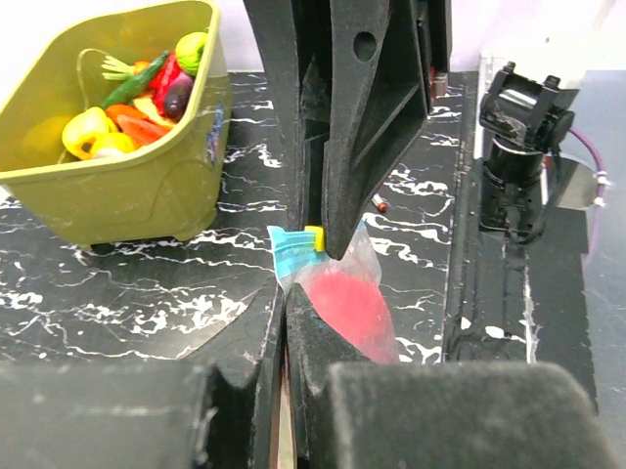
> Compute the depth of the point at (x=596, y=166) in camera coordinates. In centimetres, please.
55.5 centimetres
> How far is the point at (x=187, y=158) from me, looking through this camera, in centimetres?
47.8 centimetres
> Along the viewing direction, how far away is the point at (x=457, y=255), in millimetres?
500 millimetres
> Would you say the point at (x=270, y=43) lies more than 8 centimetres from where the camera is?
yep
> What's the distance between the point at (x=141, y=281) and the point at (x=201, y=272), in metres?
0.080 metres
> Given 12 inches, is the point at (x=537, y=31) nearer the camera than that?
nope
